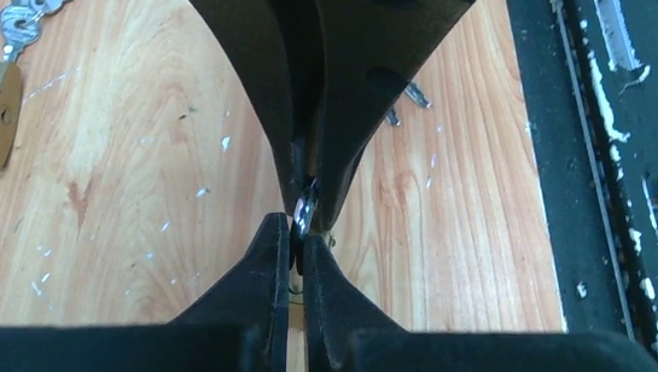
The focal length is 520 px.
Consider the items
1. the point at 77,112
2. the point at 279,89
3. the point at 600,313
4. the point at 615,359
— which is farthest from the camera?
the point at 77,112

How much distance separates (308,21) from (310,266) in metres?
0.05

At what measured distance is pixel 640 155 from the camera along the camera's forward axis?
0.23 metres

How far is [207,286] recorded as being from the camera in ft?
0.69

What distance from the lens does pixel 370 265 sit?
0.698 ft

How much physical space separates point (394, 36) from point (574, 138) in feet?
0.61

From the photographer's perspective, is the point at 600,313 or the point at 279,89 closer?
the point at 279,89

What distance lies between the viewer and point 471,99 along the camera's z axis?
0.795 ft

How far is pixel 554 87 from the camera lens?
0.814ft

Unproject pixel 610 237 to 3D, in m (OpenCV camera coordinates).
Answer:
(0.116, 0.021, 0.219)

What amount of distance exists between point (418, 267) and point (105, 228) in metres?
0.13

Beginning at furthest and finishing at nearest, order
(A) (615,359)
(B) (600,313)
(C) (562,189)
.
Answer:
1. (C) (562,189)
2. (B) (600,313)
3. (A) (615,359)

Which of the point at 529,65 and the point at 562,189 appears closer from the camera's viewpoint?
the point at 562,189

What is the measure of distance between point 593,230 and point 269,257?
0.530 ft

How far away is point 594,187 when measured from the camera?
22.8 centimetres

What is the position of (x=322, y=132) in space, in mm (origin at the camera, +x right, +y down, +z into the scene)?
(-2, -12, 120)

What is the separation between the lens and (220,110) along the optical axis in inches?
9.67

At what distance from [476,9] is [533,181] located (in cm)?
9.7

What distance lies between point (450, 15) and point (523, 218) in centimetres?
17.0

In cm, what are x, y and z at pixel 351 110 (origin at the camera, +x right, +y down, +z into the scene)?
(0.5, -1.6, 10.8)

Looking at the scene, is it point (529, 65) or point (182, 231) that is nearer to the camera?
point (182, 231)

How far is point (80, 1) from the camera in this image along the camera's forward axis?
0.915 ft

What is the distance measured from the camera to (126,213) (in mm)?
226
